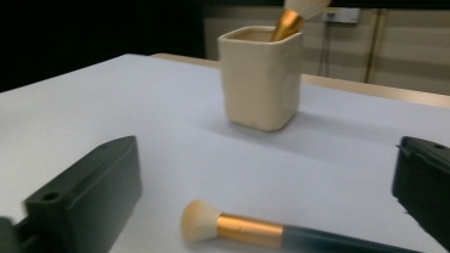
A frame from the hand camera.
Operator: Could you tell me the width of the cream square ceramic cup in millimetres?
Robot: Around 94 mm across.
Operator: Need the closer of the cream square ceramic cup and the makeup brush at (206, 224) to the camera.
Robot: the makeup brush
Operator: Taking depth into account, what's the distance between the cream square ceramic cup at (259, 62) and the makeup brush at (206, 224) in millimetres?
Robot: My estimate is 168 mm.
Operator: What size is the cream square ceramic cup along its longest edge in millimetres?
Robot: That's around 134 mm.
